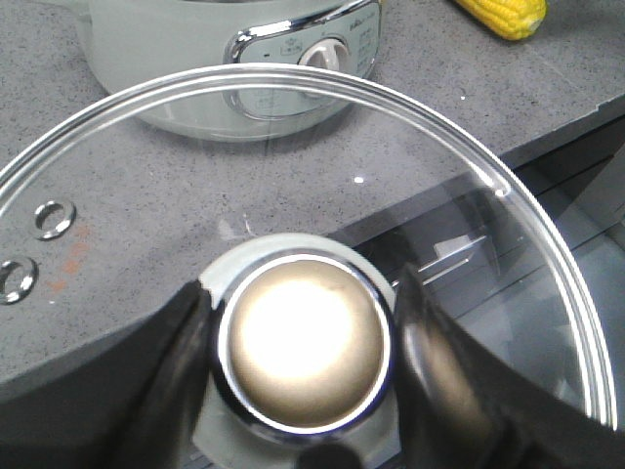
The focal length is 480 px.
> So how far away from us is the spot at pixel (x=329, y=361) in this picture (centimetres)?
10.5
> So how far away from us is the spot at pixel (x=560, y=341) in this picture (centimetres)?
19.7
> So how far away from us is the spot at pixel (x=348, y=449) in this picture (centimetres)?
9.5
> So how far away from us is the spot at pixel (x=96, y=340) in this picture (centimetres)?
29.4
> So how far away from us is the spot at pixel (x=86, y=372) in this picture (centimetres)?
7.6
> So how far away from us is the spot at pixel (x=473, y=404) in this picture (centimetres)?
7.8
